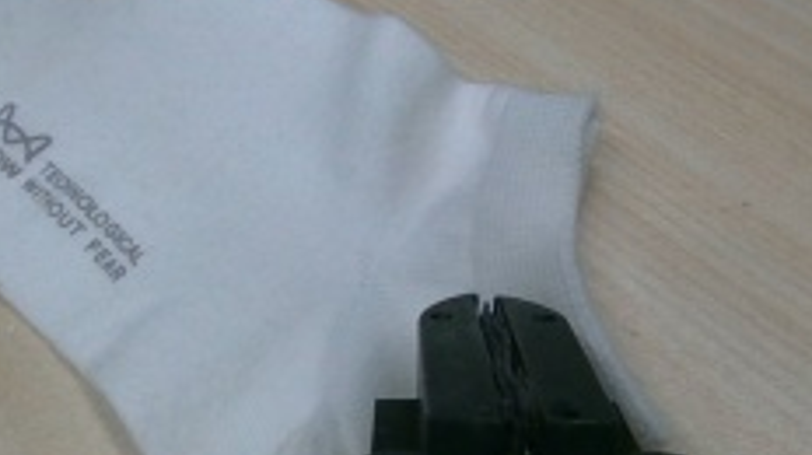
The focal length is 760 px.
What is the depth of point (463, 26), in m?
0.147
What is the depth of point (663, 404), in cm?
11.3
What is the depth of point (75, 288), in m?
0.128
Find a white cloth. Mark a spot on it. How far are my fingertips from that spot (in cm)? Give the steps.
Where the fingertips would meet: pixel (478, 355), depth ≈ 11.2 cm
White cloth: pixel (190, 145), depth ≈ 13.8 cm
Ahead = object depth - fingertip depth = 13.8 - 11.2 = 2.6 cm
Right of the fingertips ≈ -5.0 cm
Down from the fingertips ≈ -3.7 cm
Total distance = √(ahead² + right² + down²) = √(2.6² + (-5.0)² + (-3.7)²) = 6.7 cm
